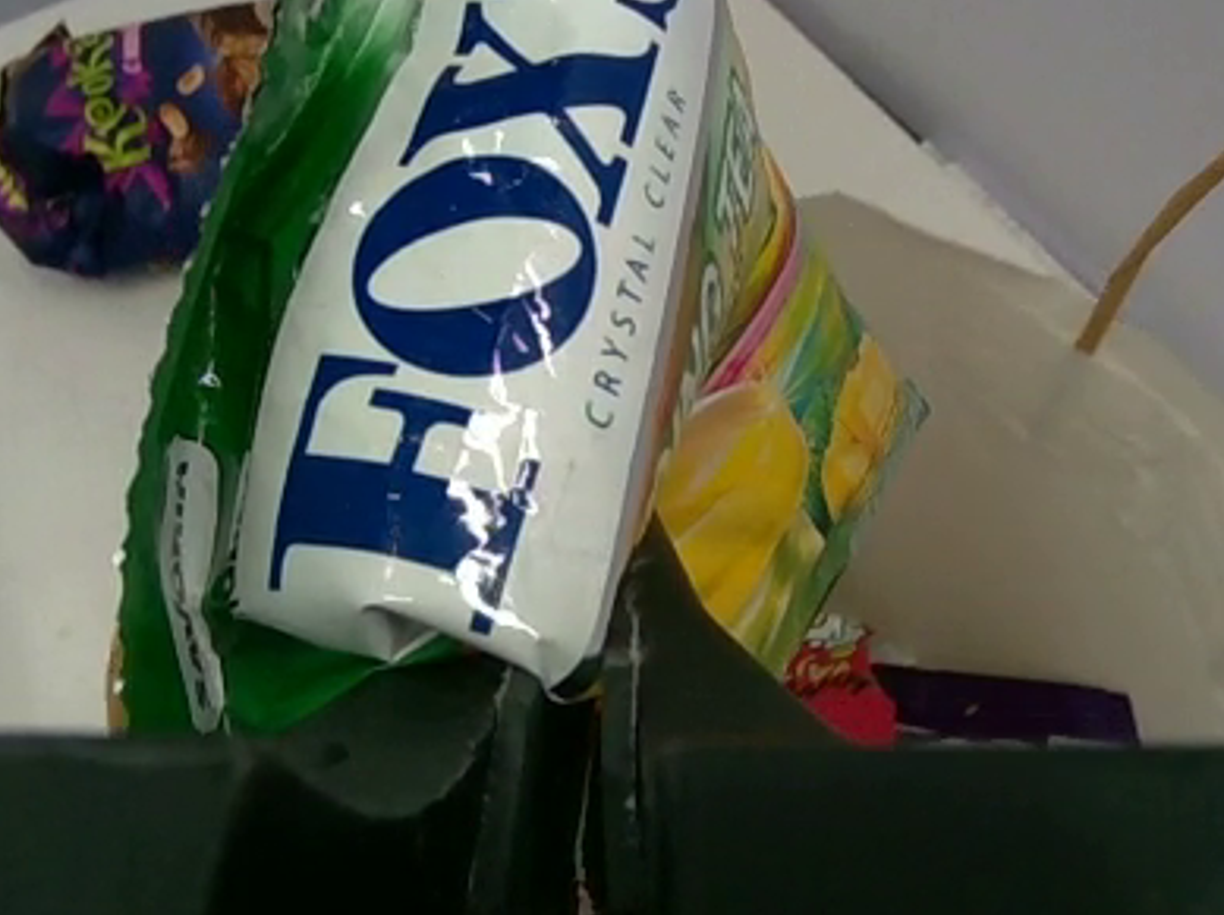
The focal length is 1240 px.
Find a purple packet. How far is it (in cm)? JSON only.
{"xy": [108, 130], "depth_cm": 63.7}
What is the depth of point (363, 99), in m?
0.111
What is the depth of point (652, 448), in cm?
11.1
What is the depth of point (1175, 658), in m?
0.323
